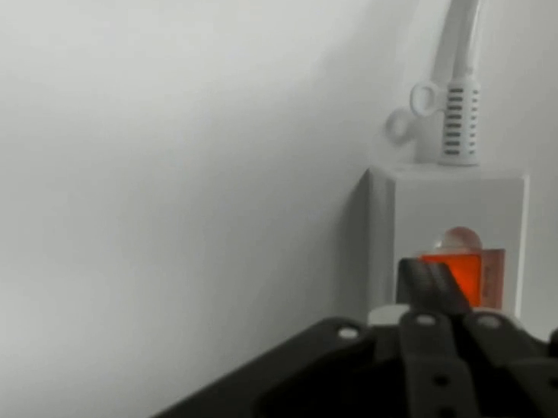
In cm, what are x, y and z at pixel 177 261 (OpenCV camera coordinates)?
(-3.9, 2.1, 22.2)

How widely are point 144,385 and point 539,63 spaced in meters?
0.203

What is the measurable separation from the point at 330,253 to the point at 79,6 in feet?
0.420

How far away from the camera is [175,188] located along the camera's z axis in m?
0.218

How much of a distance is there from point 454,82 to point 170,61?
102 millimetres

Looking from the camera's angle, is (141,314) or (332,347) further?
(141,314)

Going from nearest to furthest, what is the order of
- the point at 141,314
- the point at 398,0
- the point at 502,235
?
the point at 502,235
the point at 398,0
the point at 141,314

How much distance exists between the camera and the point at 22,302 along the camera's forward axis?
226mm

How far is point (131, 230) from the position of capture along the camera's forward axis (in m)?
0.221

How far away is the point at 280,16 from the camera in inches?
8.17

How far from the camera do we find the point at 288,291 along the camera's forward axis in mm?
225

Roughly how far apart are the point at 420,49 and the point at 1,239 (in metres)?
0.174

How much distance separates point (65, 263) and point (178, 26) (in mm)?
100

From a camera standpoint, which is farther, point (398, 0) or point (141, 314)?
point (141, 314)

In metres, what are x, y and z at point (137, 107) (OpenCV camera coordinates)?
(-0.052, -0.037, 0.213)

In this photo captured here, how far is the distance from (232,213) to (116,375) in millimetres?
83

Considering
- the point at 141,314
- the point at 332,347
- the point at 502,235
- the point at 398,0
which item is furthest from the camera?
the point at 141,314

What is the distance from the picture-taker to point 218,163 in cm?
21.6

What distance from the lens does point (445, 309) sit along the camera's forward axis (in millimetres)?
133

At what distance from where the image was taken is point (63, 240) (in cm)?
22.2

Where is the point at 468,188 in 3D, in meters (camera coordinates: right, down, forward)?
(0.061, -0.007, 0.177)

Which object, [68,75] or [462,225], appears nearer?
[462,225]

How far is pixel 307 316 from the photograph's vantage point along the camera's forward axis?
226mm
